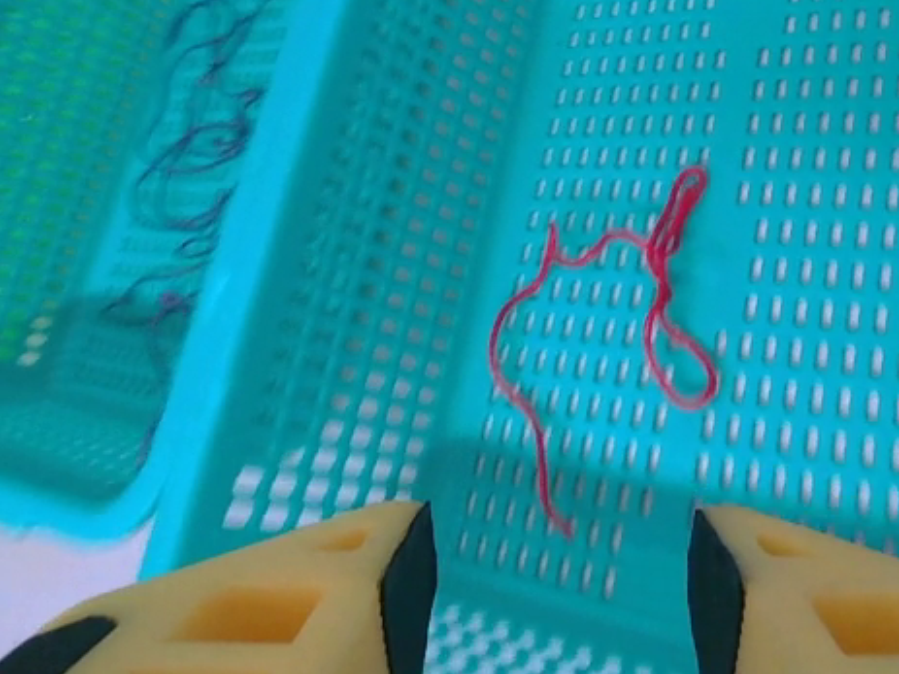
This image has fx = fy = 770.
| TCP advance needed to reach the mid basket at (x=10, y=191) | 12.4 inches |
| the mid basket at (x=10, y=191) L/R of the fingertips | left |
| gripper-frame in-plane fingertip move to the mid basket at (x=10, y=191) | 11.8 inches left, then 3.0 inches down |
